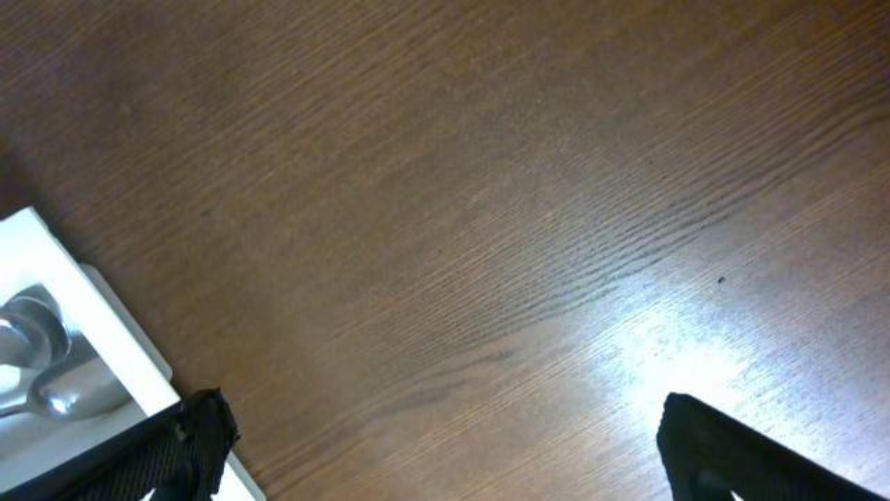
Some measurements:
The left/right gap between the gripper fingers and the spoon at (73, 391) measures 20.5 cm left.
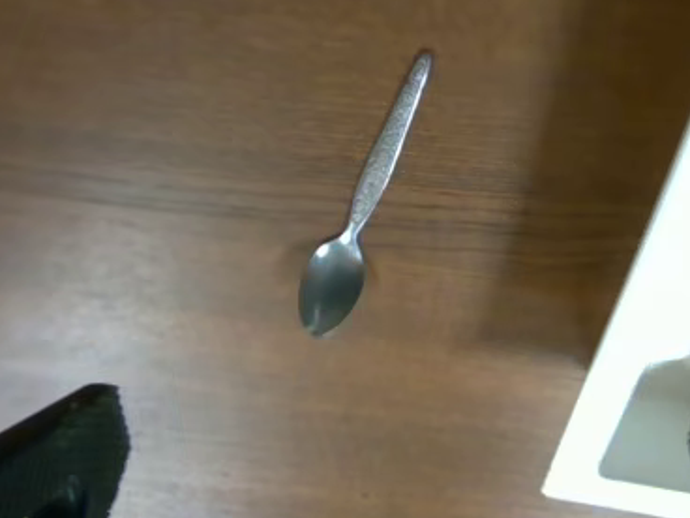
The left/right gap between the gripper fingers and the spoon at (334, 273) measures 3.7 cm left.
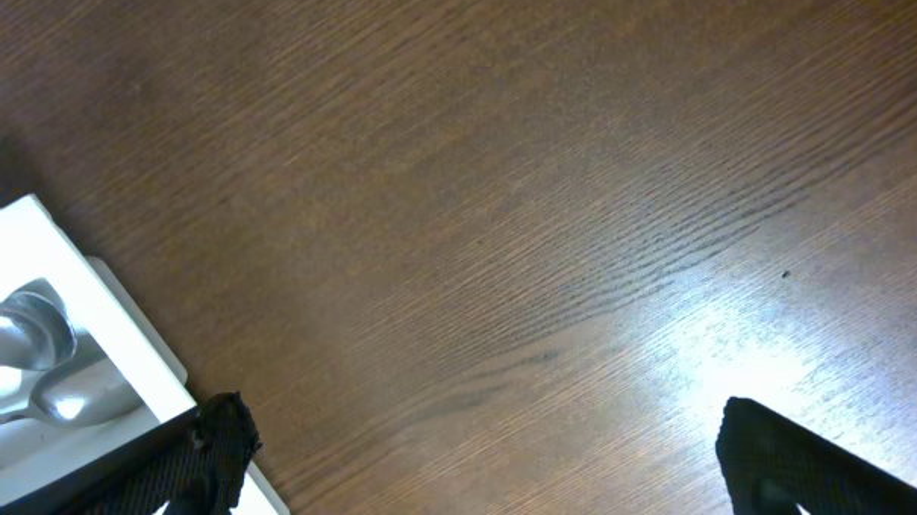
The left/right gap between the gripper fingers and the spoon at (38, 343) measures 21.9 cm left.
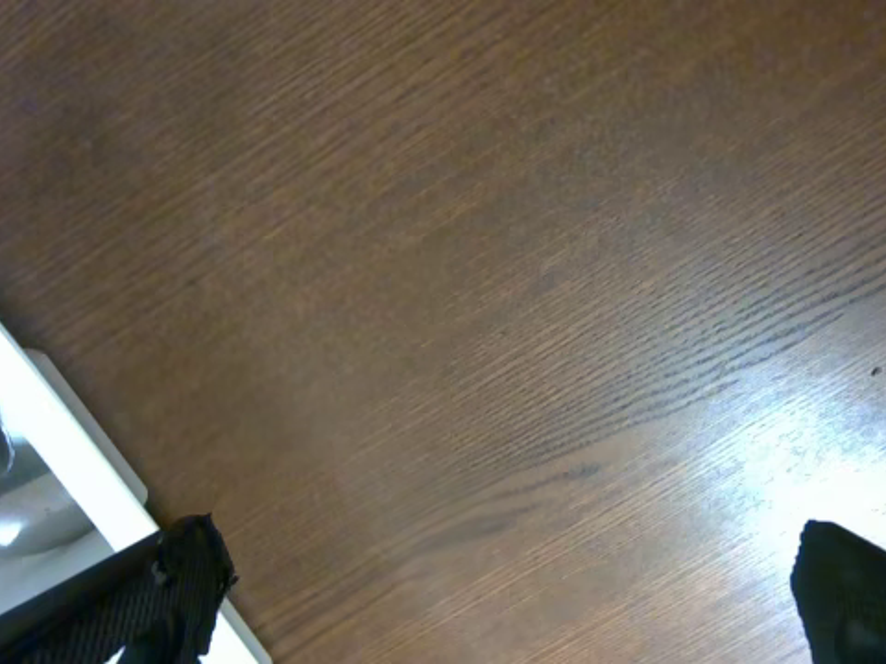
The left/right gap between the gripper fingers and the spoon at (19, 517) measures 20.4 cm left.
